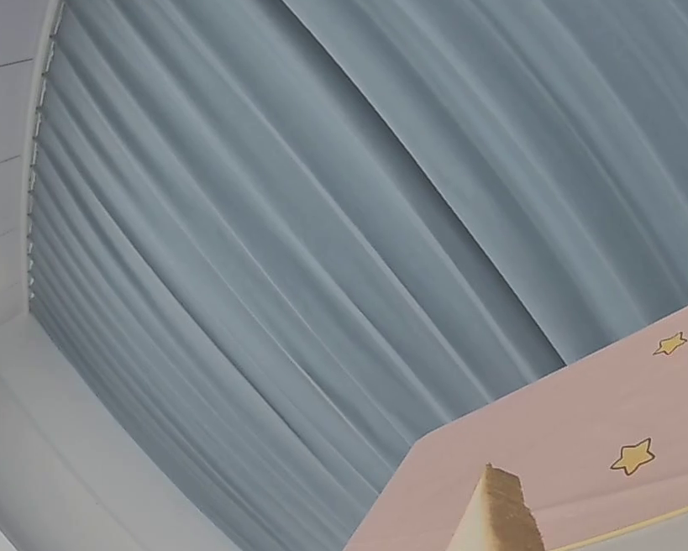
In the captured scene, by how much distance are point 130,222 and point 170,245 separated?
10.77 inches

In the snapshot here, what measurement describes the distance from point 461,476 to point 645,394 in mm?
231

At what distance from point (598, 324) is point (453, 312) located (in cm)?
37.5

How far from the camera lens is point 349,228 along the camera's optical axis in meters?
1.210

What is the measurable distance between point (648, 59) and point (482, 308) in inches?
26.04

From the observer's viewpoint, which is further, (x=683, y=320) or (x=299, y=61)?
(x=299, y=61)

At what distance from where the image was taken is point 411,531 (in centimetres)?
41.7

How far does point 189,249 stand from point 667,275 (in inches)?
62.17

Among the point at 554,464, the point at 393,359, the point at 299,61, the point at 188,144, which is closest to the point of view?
the point at 554,464

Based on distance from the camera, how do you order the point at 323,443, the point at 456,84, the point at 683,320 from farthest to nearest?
the point at 323,443 > the point at 456,84 > the point at 683,320

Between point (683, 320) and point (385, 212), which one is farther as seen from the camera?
point (385, 212)

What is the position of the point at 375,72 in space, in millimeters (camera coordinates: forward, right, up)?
(1015, 53, 470)

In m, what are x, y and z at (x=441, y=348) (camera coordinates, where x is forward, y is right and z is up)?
(1.197, 0.269, -0.199)

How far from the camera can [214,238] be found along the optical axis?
1.599m

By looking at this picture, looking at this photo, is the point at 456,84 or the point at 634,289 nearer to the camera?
the point at 634,289

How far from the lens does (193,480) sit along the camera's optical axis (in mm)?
2787

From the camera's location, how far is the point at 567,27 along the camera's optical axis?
751 millimetres

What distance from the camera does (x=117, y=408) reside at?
9.849 ft

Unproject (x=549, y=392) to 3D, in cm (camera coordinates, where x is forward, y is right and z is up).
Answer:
(46.2, 24.0, -13.3)

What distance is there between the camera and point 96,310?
8.123 ft

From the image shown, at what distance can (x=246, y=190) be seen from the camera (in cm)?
141.8

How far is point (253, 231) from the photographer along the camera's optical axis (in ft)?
4.858

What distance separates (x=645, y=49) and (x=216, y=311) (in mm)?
1608
